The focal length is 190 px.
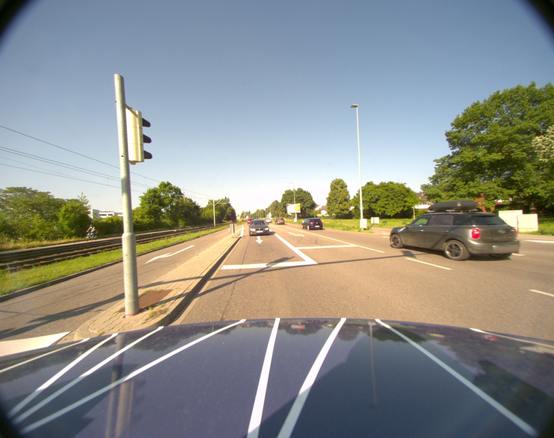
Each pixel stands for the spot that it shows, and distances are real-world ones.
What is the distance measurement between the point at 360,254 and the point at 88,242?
27.4 meters

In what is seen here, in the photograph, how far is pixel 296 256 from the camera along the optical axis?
813 centimetres

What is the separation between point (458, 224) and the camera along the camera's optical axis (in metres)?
6.19

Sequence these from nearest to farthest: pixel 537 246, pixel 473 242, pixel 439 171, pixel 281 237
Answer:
pixel 537 246, pixel 473 242, pixel 281 237, pixel 439 171

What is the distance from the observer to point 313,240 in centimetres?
1346

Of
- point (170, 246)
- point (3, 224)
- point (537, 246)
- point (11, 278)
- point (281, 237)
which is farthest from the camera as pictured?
point (3, 224)

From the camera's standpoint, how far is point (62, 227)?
2311 cm

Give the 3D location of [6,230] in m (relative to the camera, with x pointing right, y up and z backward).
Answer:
(-26.49, -0.95, -19.00)

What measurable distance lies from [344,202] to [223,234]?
176 ft

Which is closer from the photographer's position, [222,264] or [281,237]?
[222,264]

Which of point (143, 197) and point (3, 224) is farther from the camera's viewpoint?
point (143, 197)

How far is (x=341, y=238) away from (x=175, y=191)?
4569cm

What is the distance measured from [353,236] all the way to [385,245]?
14.7 feet

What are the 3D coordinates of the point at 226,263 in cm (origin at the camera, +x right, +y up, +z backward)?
(-194, -160, -736)

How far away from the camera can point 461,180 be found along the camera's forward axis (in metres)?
33.4

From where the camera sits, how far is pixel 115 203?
2.75 metres

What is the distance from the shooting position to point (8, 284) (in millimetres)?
5629

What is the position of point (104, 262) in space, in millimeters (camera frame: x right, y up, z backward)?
(-7493, -1789, -8401)

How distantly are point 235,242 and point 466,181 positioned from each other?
46744 mm

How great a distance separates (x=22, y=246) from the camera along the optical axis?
1797 cm

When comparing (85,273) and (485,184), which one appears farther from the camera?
(485,184)

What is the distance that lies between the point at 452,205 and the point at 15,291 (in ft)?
177

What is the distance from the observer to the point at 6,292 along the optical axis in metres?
5.09
